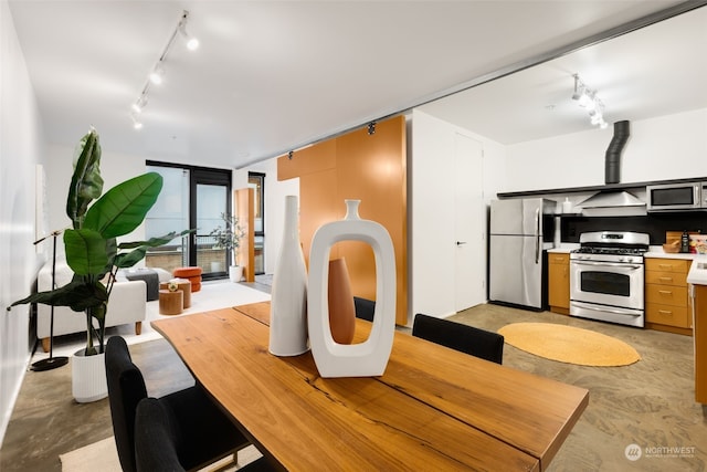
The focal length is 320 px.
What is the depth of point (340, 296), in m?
1.012
